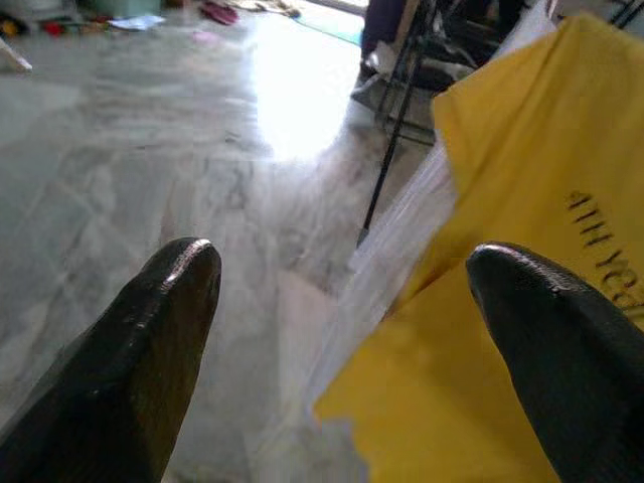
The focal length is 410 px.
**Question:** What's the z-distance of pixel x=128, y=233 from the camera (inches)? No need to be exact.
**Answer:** 39

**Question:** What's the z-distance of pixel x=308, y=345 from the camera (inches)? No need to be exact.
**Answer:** 36

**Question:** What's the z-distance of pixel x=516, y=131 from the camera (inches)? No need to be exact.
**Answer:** 12

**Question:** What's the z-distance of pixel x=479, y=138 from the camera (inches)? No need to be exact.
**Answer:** 13

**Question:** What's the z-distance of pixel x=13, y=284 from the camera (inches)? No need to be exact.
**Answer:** 33

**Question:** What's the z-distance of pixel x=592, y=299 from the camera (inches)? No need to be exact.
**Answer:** 3

